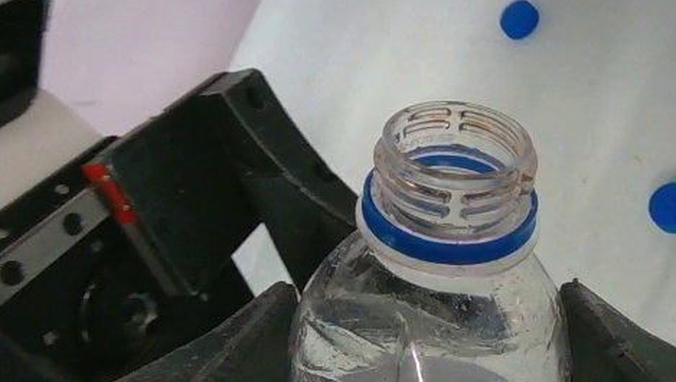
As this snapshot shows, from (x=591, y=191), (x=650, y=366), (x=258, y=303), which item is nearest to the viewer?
(x=650, y=366)

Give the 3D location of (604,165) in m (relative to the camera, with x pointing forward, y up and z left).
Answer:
(0.397, 0.018, -0.179)

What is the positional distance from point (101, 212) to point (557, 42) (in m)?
0.38

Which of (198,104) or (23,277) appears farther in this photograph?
(198,104)

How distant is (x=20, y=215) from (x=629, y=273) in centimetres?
32.4

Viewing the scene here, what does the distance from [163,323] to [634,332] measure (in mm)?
144

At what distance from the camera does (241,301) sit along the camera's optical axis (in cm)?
22.9

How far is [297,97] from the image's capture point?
0.68m

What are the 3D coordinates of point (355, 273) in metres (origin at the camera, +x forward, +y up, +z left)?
(0.122, -0.016, -0.004)

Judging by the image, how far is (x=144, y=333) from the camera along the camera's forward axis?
7.63 inches

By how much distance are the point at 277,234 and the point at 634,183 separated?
0.27 metres

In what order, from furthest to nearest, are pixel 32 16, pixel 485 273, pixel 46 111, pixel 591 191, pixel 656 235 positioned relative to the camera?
pixel 591 191 > pixel 656 235 > pixel 46 111 > pixel 32 16 > pixel 485 273

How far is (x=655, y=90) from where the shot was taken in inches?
15.32

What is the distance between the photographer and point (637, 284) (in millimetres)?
354

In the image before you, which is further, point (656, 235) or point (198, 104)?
point (656, 235)

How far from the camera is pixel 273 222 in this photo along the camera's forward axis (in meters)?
0.22

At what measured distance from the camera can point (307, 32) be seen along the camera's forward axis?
70.8 centimetres

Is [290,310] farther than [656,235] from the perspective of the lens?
No

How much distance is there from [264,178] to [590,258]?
25.8cm

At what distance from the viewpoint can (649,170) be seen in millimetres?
373

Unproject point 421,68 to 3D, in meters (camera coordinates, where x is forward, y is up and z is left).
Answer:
(0.557, 0.109, -0.076)

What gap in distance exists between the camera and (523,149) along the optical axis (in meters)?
0.11

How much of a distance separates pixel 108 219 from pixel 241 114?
0.05 metres
